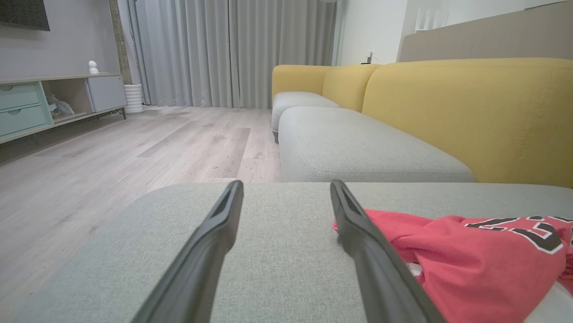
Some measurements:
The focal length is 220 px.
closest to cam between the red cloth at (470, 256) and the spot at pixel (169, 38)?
The red cloth at (470, 256).
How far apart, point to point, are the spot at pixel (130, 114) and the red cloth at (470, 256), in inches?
134.3 inches.
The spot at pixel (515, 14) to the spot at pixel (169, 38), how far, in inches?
146.4 inches.
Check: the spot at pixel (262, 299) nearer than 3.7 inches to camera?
No.
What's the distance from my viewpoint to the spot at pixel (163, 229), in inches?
12.2 inches.
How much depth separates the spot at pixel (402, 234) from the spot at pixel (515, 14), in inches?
23.0 inches.
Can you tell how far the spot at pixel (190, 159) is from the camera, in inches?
58.8 inches.
